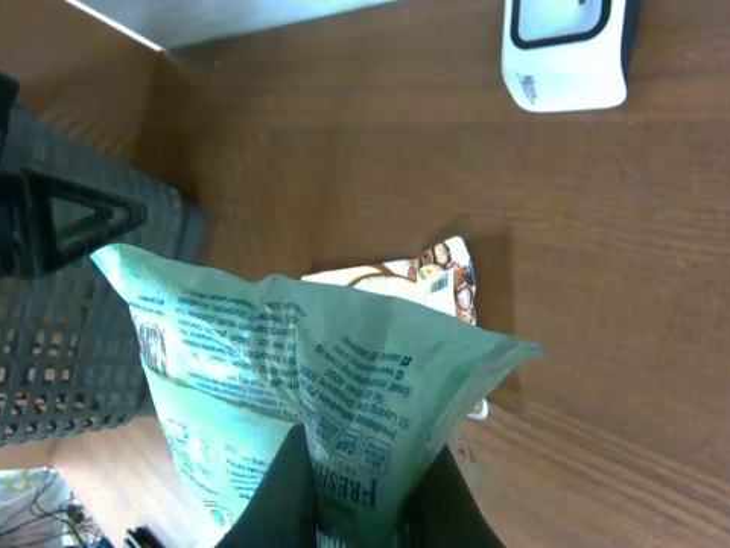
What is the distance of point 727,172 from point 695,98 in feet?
0.21

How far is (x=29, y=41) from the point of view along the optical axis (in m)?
0.81

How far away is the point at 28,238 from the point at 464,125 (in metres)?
0.38

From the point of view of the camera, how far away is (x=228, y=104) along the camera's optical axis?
2.502 feet

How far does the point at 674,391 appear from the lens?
33.6cm

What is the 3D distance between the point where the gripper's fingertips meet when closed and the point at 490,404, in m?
0.34

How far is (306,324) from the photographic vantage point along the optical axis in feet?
0.30

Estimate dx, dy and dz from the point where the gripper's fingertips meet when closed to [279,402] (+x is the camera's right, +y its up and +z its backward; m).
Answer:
(-0.015, 0.009, -0.002)

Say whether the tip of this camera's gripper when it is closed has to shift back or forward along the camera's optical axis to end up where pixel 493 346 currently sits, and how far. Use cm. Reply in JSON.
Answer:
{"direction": "back", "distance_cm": 1.8}

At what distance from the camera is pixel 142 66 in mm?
951

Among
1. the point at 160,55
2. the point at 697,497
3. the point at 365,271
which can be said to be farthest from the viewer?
the point at 160,55

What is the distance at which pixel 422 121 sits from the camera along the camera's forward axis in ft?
1.70

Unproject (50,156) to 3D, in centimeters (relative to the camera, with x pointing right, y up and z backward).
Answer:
(-35.7, 13.4, -54.9)

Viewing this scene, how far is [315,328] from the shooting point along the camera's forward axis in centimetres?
8.9

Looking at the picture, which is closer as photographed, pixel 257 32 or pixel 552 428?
pixel 552 428

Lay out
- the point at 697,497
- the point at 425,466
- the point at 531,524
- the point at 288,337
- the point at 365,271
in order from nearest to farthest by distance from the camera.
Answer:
1. the point at 425,466
2. the point at 288,337
3. the point at 697,497
4. the point at 531,524
5. the point at 365,271

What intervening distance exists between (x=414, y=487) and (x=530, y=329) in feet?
1.18

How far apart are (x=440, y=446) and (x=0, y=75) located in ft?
1.31

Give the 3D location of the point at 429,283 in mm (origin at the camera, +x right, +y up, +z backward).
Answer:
(60, -9, -461)

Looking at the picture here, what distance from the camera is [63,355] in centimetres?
59.1

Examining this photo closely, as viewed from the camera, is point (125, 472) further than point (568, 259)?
Yes

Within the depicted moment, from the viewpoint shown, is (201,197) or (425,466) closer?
(425,466)

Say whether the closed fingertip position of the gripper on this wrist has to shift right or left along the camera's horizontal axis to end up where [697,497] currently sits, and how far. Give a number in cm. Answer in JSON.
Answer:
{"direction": "right", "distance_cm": 21.5}

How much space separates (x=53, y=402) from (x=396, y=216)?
0.47 m

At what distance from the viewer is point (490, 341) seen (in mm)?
77

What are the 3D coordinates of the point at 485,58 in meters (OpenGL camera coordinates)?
(0.119, 0.212, -0.485)

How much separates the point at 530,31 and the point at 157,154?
703mm
